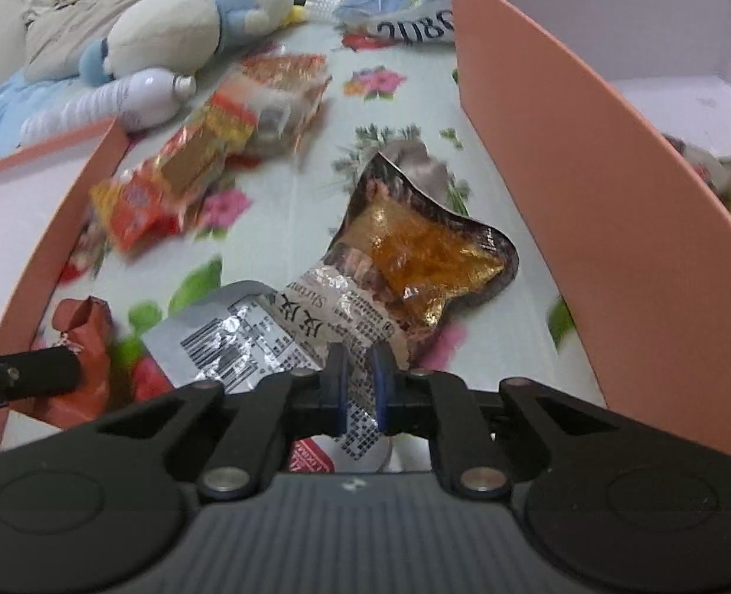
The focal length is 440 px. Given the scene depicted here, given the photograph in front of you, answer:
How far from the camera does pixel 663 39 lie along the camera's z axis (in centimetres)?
27.2

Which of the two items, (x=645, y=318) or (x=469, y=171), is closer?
(x=645, y=318)

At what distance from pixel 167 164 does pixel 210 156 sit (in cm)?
4.9

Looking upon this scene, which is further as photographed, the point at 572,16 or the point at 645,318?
the point at 572,16

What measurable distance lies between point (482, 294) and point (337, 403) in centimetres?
13.9

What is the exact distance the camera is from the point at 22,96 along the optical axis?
57.4cm

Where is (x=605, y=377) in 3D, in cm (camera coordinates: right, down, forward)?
(10.6, 3.8, 17.2)

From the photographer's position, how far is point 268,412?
8.0 centimetres

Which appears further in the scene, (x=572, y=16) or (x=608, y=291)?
(x=572, y=16)

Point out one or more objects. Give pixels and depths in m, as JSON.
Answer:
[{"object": "silver shrimp snack packet", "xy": [349, 296], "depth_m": 0.167}, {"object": "deep orange box", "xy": [614, 213], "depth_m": 0.135}]

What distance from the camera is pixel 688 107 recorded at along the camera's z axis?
27.9 centimetres

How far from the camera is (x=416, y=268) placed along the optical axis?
18.1 cm

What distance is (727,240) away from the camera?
0.08 metres

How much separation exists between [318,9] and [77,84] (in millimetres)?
411

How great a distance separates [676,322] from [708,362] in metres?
0.02

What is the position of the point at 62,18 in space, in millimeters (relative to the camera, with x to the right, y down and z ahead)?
(-685, -603, 658)

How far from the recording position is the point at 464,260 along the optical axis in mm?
188

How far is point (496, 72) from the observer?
0.22 m
